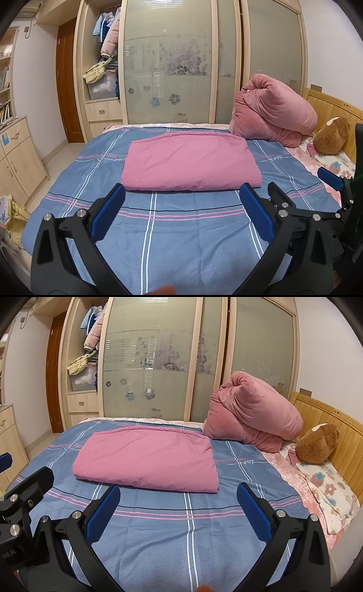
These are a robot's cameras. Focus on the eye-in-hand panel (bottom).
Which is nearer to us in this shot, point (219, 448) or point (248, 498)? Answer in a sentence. Point (248, 498) is closer to the camera.
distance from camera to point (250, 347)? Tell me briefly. Depth: 0.877 metres.
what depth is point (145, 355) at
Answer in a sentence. It's roughly 0.916 metres from the lens.
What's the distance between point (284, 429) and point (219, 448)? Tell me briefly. Around 0.458 metres, point to point.
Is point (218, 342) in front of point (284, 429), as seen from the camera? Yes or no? No.
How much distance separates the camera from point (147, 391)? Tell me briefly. Maybe 1.063 metres.
